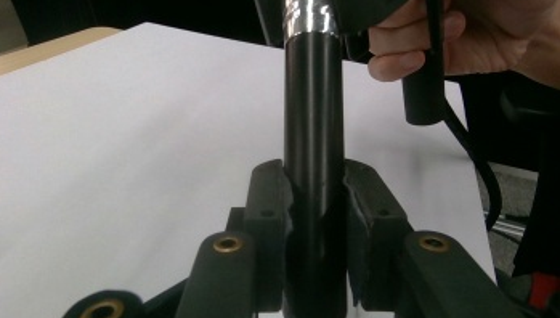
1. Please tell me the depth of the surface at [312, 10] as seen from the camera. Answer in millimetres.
The camera is 89 mm from the surface at [312, 10].
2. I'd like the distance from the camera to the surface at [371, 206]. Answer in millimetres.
About 77 mm from the camera.
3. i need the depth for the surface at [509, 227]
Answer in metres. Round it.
It's roughly 1.22 m from the lens.
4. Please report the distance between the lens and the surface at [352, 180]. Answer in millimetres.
Approximately 90 mm.
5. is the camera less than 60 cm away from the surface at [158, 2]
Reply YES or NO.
NO
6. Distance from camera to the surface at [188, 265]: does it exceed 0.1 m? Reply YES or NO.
YES
